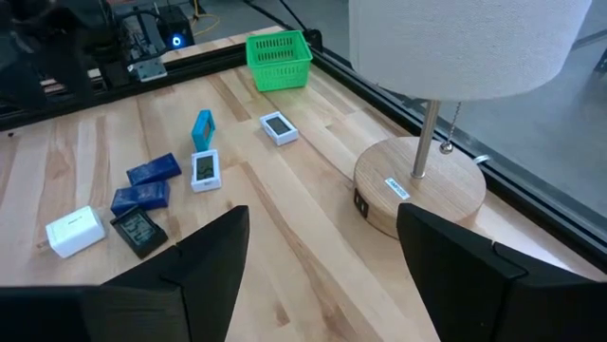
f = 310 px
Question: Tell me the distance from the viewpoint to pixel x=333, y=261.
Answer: approx. 30.9 cm

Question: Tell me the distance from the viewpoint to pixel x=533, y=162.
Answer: approx. 160.1 cm

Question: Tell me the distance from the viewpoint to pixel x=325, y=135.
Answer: approx. 46.3 cm

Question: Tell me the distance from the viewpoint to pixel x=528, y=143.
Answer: approx. 170.7 cm

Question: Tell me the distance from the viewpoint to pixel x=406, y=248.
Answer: approx. 9.9 cm

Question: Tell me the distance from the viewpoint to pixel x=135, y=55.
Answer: approx. 60.7 cm

